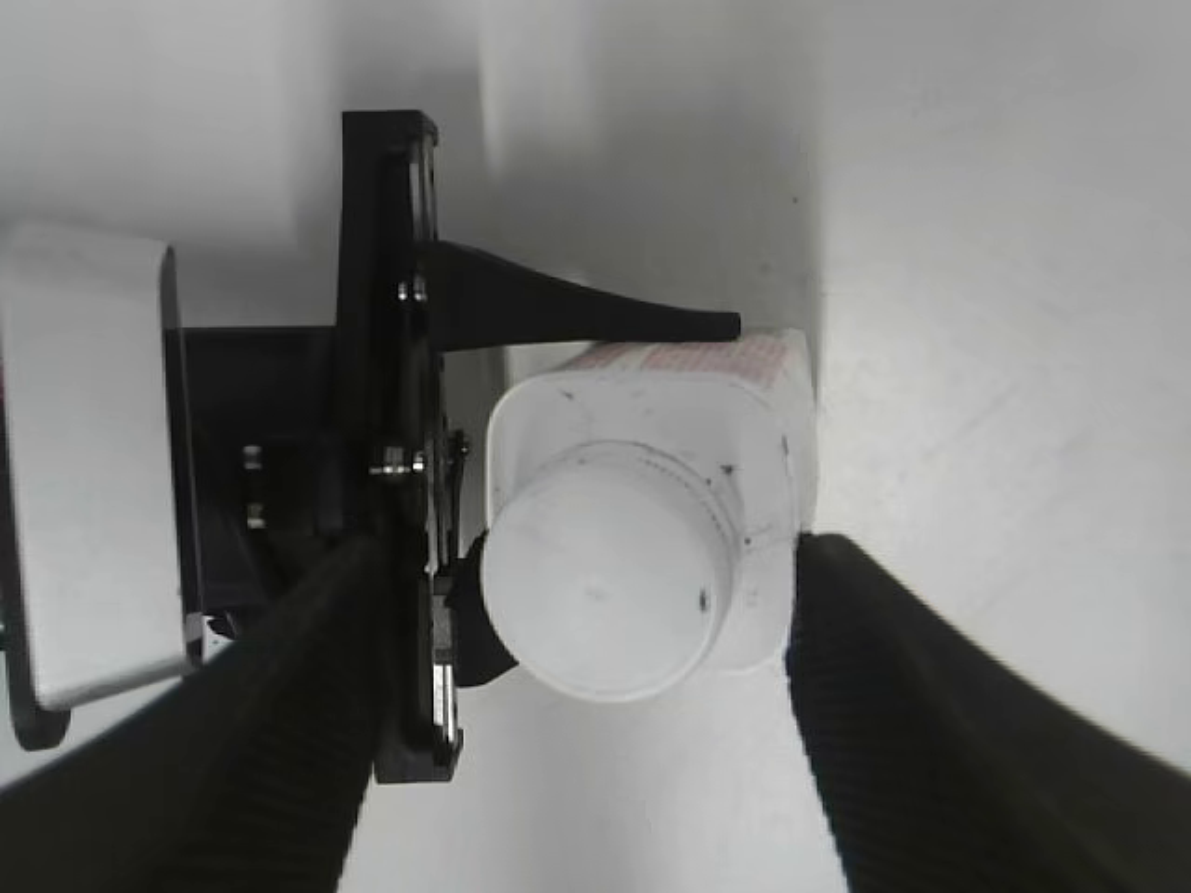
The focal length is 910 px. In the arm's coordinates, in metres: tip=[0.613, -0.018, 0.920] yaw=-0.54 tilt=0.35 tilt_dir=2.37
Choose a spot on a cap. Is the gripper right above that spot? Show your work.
Cap: pixel (600, 581)
Where the gripper would land: (620, 555)
Offset right in the image: about -0.003 m
Offset up in the image: about -0.005 m
Image right, in the arm's axes = (cos(yaw), sin(yaw)) = (cos(-0.54), sin(-0.54)) = (0.858, -0.514)
Image up, in the arm's axes = (-sin(yaw), cos(yaw)) = (0.514, 0.858)
Move = offset right * image right + offset up * image up = -0.003 * (0.858, -0.514) + (-0.005) * (0.514, 0.858) = (-0.005, -0.003) m
New position = tip + move = (0.613, -0.018) + (-0.005, -0.003) = (0.608, -0.021) m
Distance to move = sqrt((-0.005)^2 + (-0.003)^2) = 0.006 m
Lined up (within 0.02 m)? 0.006 < 0.02, so yes
